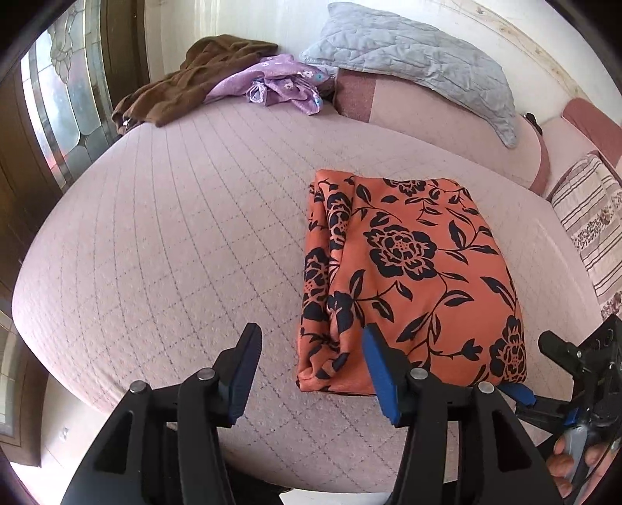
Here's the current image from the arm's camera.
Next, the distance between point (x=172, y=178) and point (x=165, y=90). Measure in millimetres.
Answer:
I get 345 millimetres.
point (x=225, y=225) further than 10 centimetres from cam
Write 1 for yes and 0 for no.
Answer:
1
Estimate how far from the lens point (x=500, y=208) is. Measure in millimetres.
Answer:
It's about 373 millimetres away.
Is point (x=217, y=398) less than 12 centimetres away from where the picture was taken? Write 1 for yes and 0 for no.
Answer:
1
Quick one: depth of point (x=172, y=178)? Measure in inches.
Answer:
11.7 inches from the camera.
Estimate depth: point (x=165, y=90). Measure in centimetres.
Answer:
It's 38.8 centimetres away.
